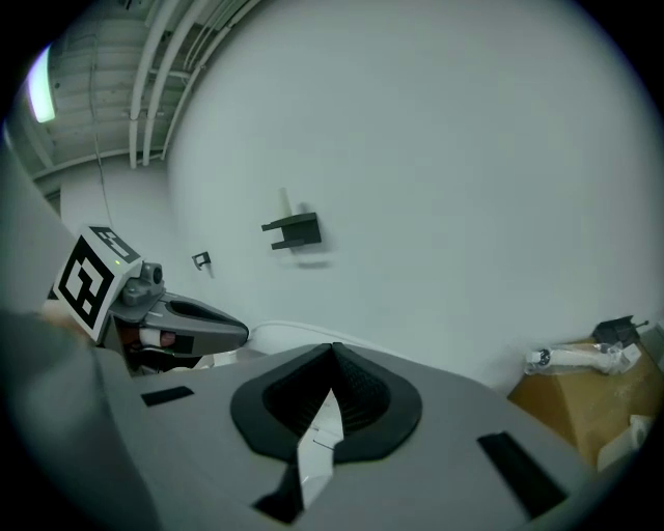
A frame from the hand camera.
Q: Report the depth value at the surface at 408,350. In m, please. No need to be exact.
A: 0.48 m.
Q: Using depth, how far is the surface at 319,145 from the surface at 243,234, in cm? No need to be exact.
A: 55 cm.
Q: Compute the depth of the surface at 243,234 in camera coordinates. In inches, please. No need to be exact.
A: 28 in.
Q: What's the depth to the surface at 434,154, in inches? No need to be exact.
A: 11 in.
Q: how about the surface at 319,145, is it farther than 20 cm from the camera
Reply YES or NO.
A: YES.
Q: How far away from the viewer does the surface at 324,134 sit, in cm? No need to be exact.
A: 37 cm.
